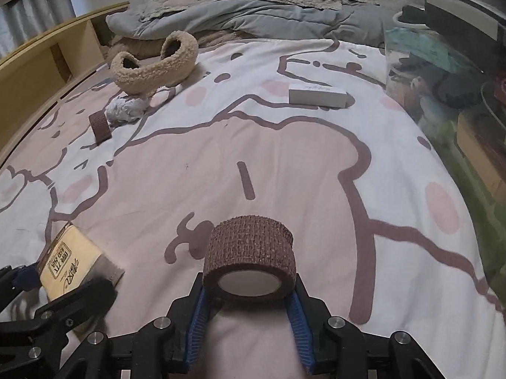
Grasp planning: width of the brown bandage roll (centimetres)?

~3.9 cm

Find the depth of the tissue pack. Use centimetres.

~11.3 cm

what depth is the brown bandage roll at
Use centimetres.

~8.9 cm

